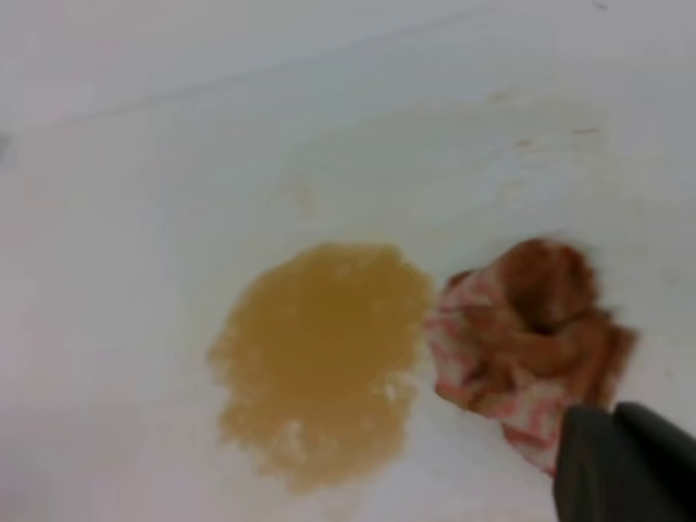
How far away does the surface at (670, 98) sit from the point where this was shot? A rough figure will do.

About 39 cm

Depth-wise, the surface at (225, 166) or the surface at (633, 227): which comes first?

The surface at (633, 227)

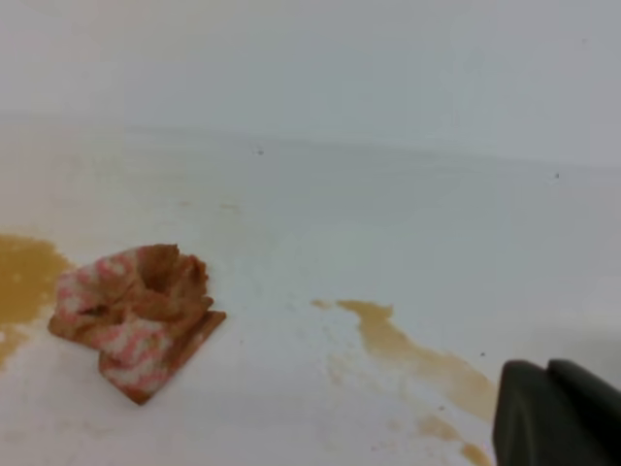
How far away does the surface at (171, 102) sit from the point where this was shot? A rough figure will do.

About 57 cm

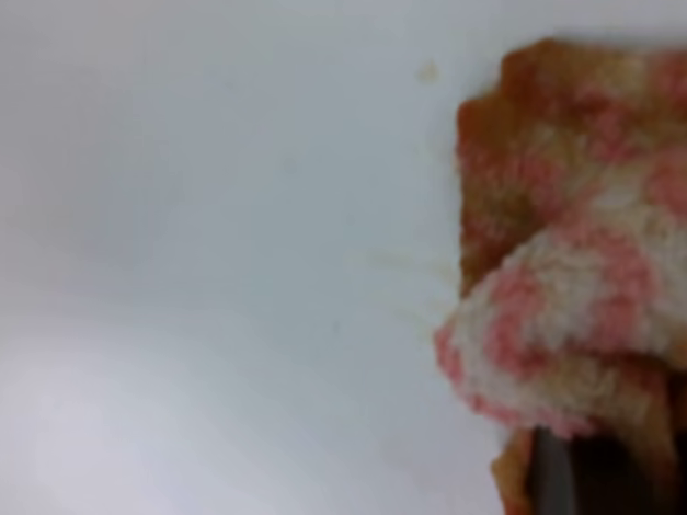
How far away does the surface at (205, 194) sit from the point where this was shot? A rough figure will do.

About 16 cm

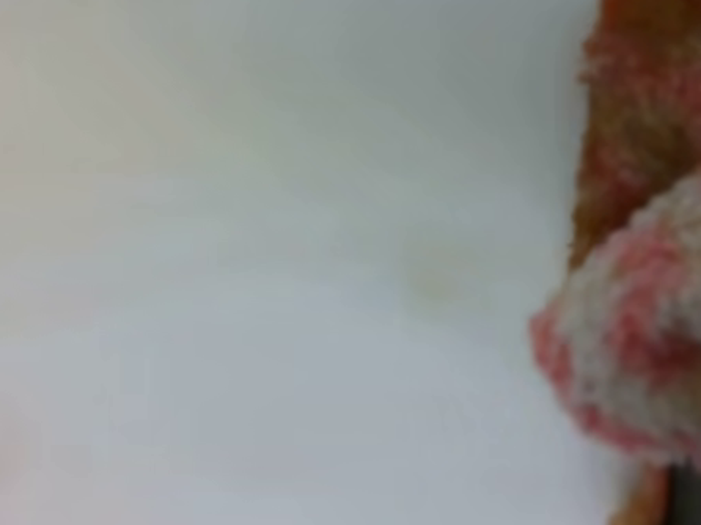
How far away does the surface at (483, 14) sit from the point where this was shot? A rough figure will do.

About 16 cm

